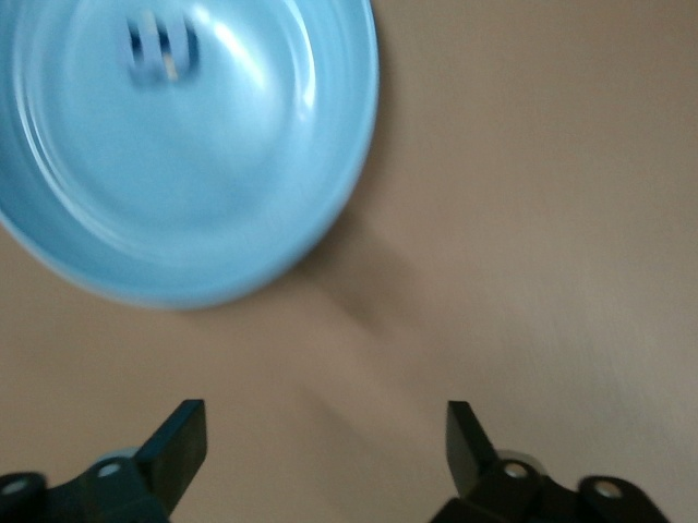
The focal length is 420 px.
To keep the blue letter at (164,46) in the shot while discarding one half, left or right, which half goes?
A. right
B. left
A
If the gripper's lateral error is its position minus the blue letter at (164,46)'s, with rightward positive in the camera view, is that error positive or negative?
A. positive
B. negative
A
